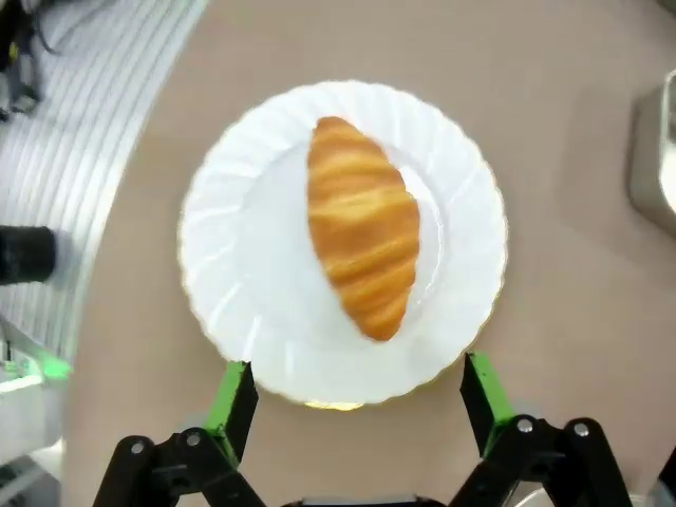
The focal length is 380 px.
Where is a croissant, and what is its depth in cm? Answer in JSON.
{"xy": [362, 211], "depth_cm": 21.0}
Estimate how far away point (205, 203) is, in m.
0.256
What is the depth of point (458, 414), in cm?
26.0
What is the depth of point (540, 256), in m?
0.253
